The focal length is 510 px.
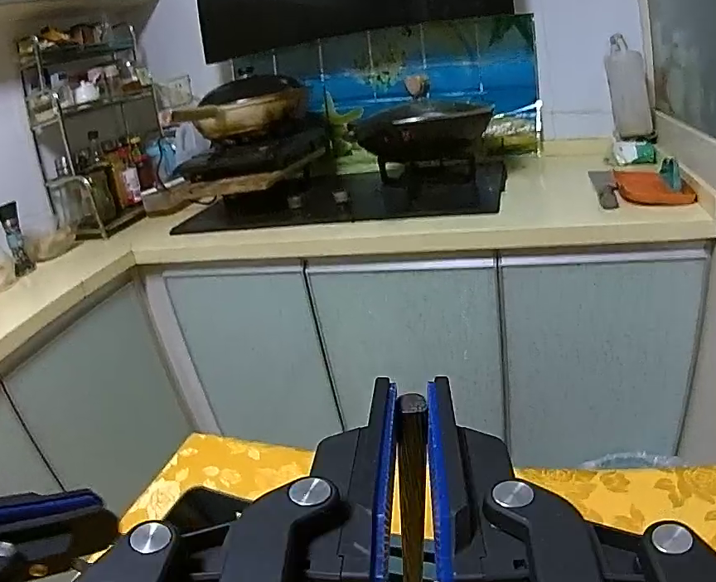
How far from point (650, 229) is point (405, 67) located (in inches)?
32.36

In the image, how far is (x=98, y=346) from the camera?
1011 millimetres

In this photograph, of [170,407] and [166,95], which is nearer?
[170,407]

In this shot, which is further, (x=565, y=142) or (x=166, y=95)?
(x=166, y=95)

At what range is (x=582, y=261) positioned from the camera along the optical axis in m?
0.811

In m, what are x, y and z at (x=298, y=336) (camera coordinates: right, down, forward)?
(-0.124, 0.094, 1.061)

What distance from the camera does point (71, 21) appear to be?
1.171 metres

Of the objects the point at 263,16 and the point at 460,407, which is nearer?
the point at 460,407

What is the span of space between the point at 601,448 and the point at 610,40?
100.5cm

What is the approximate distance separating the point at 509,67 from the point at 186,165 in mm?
850

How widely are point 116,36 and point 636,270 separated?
156.2 centimetres

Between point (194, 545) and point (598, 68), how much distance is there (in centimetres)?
137.9

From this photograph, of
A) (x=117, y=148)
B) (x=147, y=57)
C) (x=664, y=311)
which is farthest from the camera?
(x=147, y=57)

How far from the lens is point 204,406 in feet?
4.199

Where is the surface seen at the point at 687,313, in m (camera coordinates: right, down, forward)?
(0.594, 0.047, 0.787)

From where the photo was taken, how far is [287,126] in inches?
46.37

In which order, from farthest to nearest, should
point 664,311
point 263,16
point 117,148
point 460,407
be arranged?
point 117,148, point 263,16, point 460,407, point 664,311

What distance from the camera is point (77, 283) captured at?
95.7 cm

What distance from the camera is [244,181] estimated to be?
1.058 metres

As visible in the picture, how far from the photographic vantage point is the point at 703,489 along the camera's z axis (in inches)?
15.12

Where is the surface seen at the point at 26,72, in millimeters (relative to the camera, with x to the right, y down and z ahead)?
(-941, -584, 1104)

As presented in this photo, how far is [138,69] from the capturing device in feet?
4.724

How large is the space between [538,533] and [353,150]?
56.60 inches
